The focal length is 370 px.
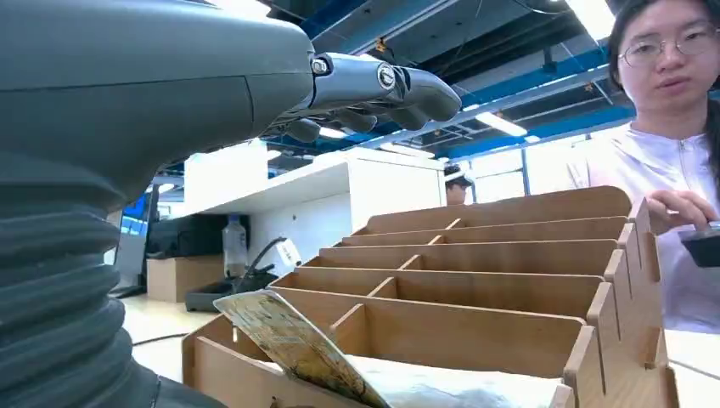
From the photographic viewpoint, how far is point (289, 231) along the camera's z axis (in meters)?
0.954

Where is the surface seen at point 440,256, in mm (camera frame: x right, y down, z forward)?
(47, 29, 213)

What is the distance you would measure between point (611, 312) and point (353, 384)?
87mm

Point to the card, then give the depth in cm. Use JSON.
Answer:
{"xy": [292, 341], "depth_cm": 11.6}

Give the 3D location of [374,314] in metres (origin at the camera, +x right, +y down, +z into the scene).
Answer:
(0.008, 0.052, 0.176)

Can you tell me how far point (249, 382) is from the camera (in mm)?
159

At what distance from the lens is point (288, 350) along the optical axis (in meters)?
0.125

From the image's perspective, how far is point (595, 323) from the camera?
0.357ft

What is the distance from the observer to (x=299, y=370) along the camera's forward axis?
132mm

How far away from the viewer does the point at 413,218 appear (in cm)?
28.2

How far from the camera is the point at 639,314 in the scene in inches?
5.68

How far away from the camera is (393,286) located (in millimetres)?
197

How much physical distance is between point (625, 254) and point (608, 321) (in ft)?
0.130
